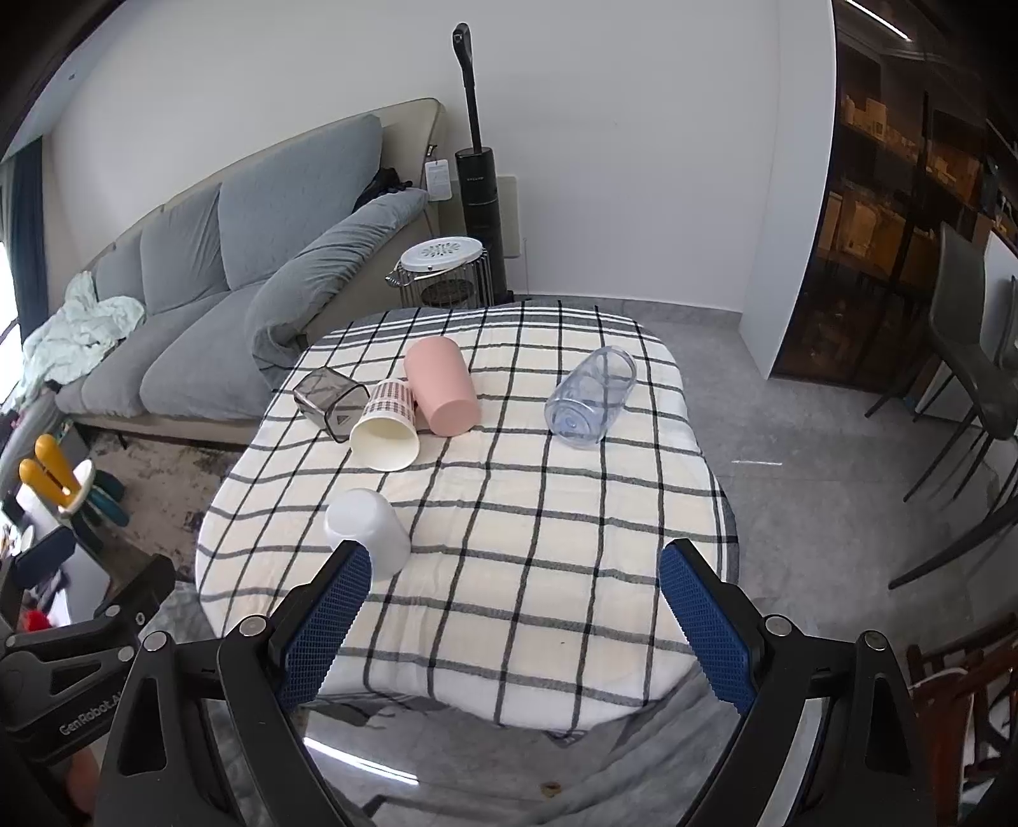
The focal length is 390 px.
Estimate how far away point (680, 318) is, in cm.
142.2
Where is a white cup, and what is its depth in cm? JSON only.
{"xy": [362, 515], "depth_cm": 29.1}
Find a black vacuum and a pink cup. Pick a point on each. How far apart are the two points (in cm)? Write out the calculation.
Black vacuum: at (475, 165), depth ≈ 88.9 cm
Pink cup: at (436, 369), depth ≈ 41.8 cm
Gap in the image plane ≈ 67.8 cm
Depth gap = 88.9 - 41.8 = 47.1 cm
Straight-line distance = √(gap in the image plane² + depth gap²) = √(67.8² + 47.1²) = 82.6 cm
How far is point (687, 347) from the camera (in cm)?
133.3
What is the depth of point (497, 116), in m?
0.955
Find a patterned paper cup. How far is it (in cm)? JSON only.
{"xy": [383, 437], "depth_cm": 38.9}
